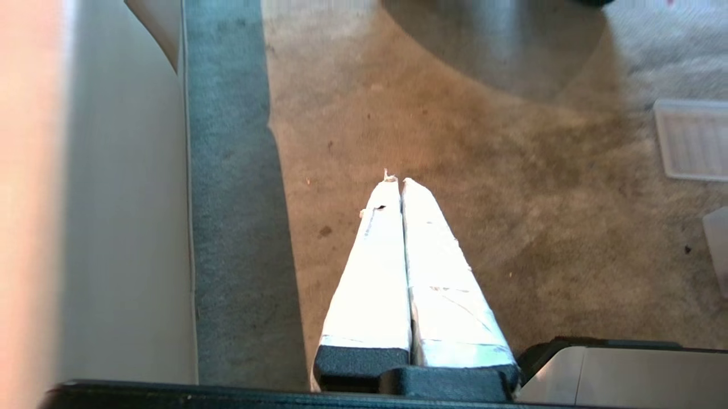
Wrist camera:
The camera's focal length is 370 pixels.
| pixel (x=652, y=368) vs pixel (x=575, y=282) closest | pixel (x=652, y=368) |
| depth separation pixel (x=154, y=137) to pixel (x=302, y=349) | 7 in |
| pixel (x=649, y=202) depth | 29 in |
| lens-to-pixel (x=317, y=204) distance | 30 in |
| pixel (x=202, y=62) depth value | 34 in |
